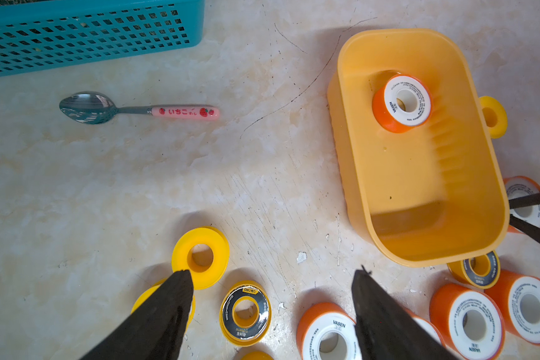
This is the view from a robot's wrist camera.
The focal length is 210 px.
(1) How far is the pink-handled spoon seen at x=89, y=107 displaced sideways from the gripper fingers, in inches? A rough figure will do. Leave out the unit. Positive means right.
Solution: -8
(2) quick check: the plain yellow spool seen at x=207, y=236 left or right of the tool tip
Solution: left
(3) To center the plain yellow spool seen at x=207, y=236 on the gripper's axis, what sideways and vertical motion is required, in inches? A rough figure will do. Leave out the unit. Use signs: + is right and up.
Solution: (-2, -3)
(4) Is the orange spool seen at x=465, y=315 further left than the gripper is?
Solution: no
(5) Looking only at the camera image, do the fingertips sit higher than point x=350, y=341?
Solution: yes
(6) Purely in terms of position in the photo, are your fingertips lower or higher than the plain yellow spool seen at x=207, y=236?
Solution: lower
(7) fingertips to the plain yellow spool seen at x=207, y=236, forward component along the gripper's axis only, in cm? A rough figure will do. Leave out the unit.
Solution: 10
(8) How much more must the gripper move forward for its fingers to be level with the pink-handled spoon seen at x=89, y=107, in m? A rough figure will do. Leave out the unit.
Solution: 0.18
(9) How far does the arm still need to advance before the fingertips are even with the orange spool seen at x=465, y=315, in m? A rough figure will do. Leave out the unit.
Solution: 0.08
